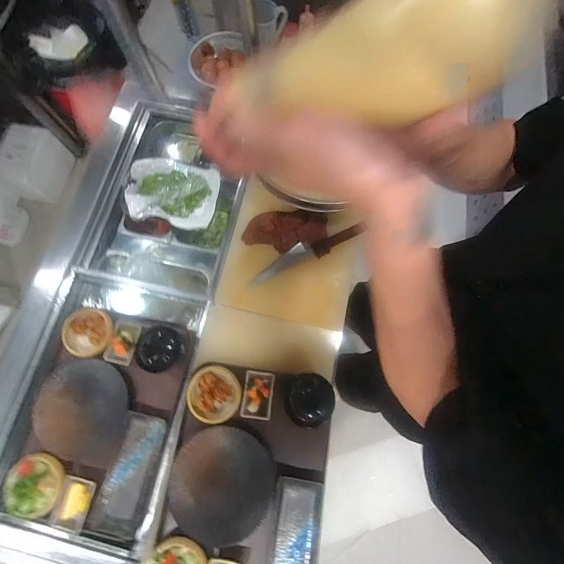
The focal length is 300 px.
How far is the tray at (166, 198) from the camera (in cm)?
78.8
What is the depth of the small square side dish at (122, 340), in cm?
66.9
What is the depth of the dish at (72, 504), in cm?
58.2
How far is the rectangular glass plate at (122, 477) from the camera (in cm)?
60.5
